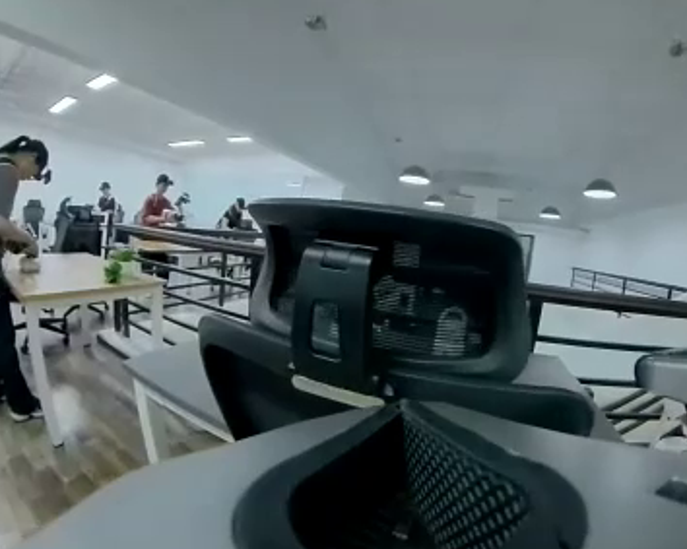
What distance separates the spot at pixel [327, 410] from the spot at pixel [505, 249]? (in millimeters) Format: JSON
=> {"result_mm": 287}
How far would I have to move to get from the spot at pixel [325, 369] to the spot at pixel [346, 293] in a straight line? (in millimeters) Format: JSON
=> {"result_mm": 72}
What's the camera's distance to the spot at pixel [327, 410]? (in millimeters) Format: JSON
=> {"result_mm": 361}
Between the spot at pixel [346, 293] and the spot at pixel [563, 377], which is further from where the shot was taken? Format: JSON
=> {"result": "spot at pixel [563, 377]"}
